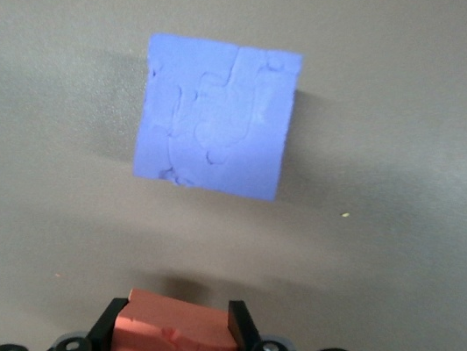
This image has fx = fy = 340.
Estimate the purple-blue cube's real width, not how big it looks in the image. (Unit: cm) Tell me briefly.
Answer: I'd say 6.0 cm.
